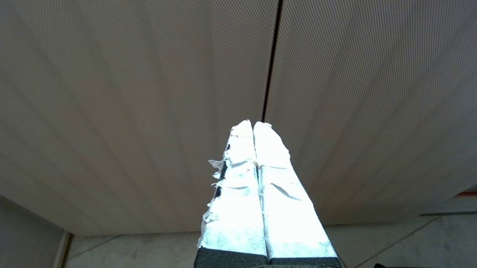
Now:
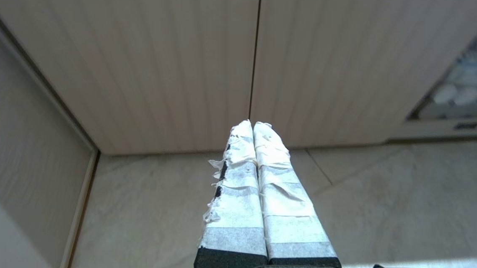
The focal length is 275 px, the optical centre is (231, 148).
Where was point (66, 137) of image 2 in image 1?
[25, 228]
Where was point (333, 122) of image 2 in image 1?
[352, 208]
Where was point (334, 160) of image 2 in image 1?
[351, 237]
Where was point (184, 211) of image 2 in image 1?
out of view
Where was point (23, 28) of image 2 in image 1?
out of view
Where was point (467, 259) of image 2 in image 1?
out of view
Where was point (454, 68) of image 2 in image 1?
out of view
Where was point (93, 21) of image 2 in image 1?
[29, 135]
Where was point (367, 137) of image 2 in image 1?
[391, 216]
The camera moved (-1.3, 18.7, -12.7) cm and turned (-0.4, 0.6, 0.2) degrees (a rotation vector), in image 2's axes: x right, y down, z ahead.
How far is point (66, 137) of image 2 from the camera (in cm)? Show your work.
Match in image 1: (25, 228)
Lens distortion: small
With the camera's turn undone = (25, 228) rotated by (0.4, -0.6, -0.2) degrees = (21, 227)
Disparity in y = 227 − 137 = 90 px
Pixels from centre = 227 − 148 = 79 px
Depth = (focal length × move down − pixels from centre × move ahead) ÷ disparity = (275 × 18.7 − 79 × (-12.7)) ÷ 90 = (5142.5 − (-1003.3)) ÷ 90 = 6145.8 ÷ 90 = 68.3 cm
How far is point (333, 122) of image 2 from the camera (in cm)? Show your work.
Match in image 1: (352, 208)
Lens distortion: small
With the camera's turn undone = (352, 208) rotated by (0.4, -0.6, -0.2) degrees = (349, 205)
Disparity in y = 205 − 122 = 83 px
Pixels from centre = 205 − 148 = 57 px
Depth = (focal length × move down − pixels from centre × move ahead) ÷ disparity = (275 × 18.7 − 57 × (-12.7)) ÷ 83 = (5142.5 − (-723.9)) ÷ 83 = 5866.4 ÷ 83 = 70.7 cm
